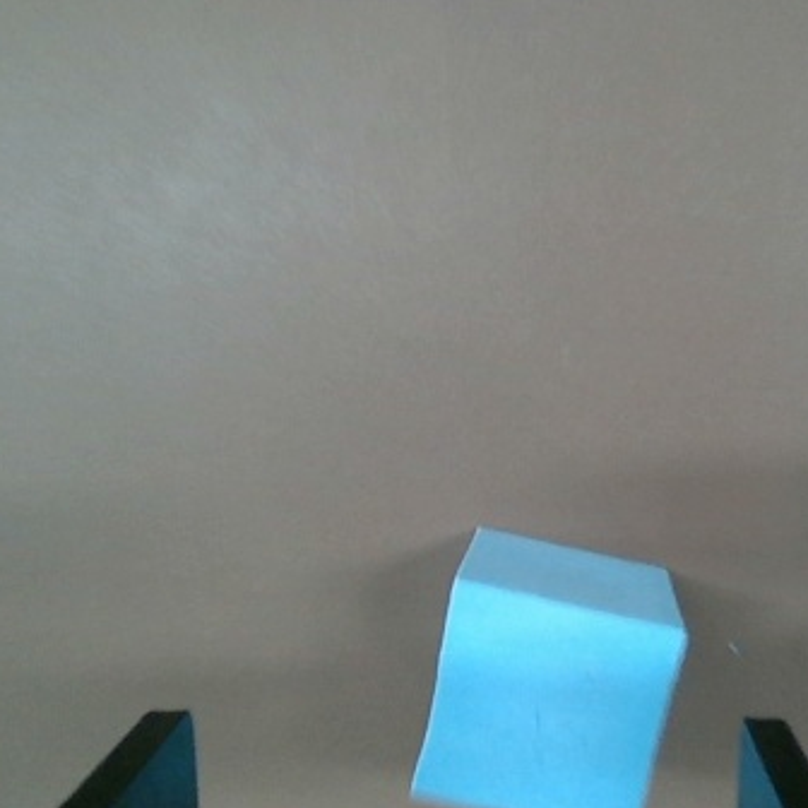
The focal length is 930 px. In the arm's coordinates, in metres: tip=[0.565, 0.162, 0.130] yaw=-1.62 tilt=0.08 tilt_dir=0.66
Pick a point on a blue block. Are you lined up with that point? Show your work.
Blue block: pixel (566, 638)
Going straight down, the gripper lands at: (507, 621)
Offset right in the image ≈ 0.014 m
Offset up in the image ≈ -0.004 m
Image right, in the arm's axes = (cos(yaw), sin(yaw)) = (cos(-1.62), sin(-1.62)) = (-0.049, -0.999)
Image up, in the arm's axes = (-sin(yaw), cos(yaw)) = (0.999, -0.049)
Move = offset right × image right + offset up × image up = 0.014 × (-0.049, -0.999) + (-0.004) × (0.999, -0.049) = (-0.005, -0.014) m
Target = tip + move = (0.565, 0.162) + (-0.005, -0.014) = (0.560, 0.148) m
Distance to move = √((-0.005)² + (-0.014)²) = 0.015 m
Lined up (within 0.02 m)? 0.015 < 0.02, so yes
